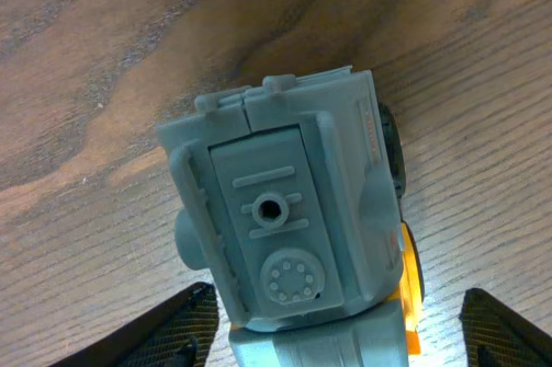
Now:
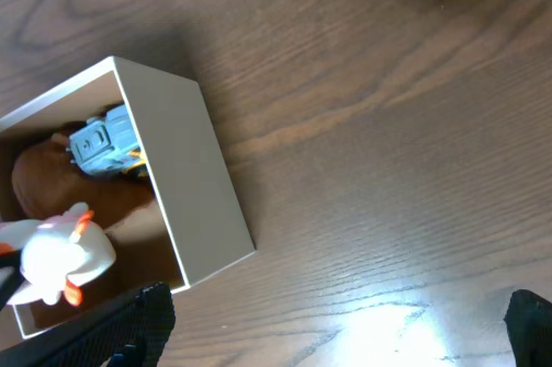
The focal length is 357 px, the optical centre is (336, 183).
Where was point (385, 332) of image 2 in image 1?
out of view
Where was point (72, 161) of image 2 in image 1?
out of view
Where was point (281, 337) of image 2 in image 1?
out of view
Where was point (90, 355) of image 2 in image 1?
on the gripper
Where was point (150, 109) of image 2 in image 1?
out of view
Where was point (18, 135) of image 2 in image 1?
out of view
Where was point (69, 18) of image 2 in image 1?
out of view
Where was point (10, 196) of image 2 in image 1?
out of view
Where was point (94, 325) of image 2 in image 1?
on the gripper
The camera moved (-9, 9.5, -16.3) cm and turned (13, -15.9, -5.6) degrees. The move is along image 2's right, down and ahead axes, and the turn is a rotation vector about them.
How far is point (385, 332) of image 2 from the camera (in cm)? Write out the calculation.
Match in image 1: out of view, so can't triangulate
Depth ≈ 33.0 cm
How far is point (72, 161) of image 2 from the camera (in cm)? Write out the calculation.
Match in image 1: out of view, so can't triangulate
Depth ≈ 32.8 cm
